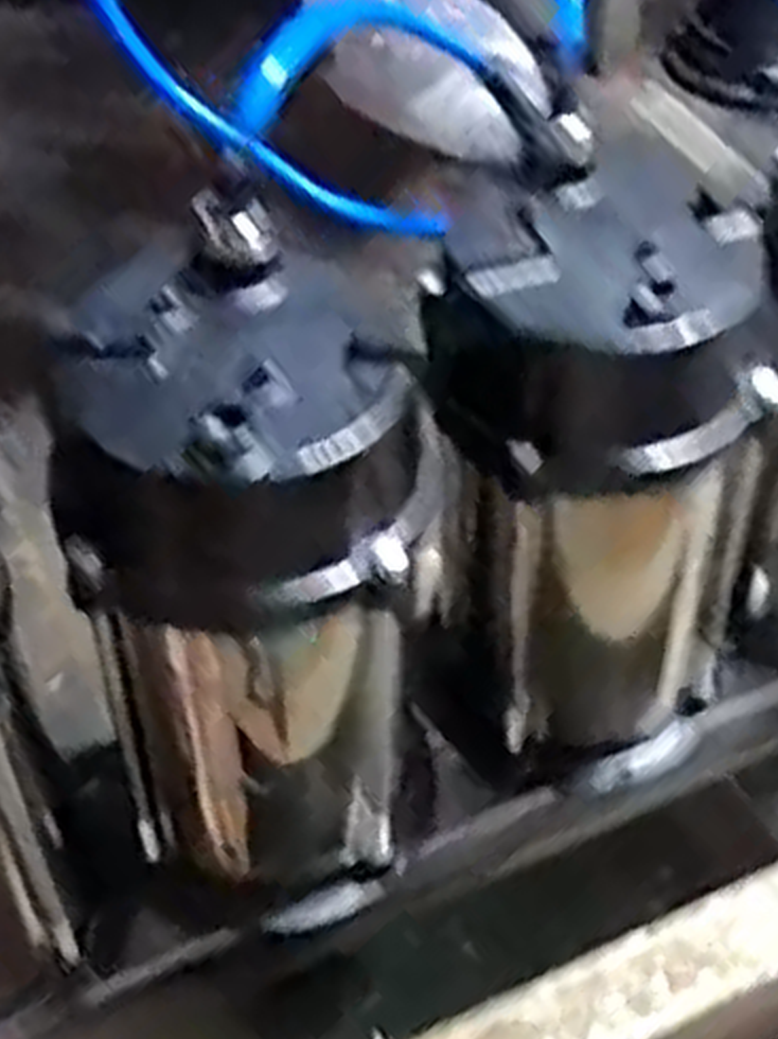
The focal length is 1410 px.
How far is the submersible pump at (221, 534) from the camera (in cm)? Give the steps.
Edges: (202, 190), (375, 870)
Actual span ≈ 26.2 cm
Span in the image = √((375 − 202)² + (870 − 190)²) = 702 px
Depth = focal length × actual span ÷ span in the image = 1410 × 26.2 ÷ 702 = 52.6 cm
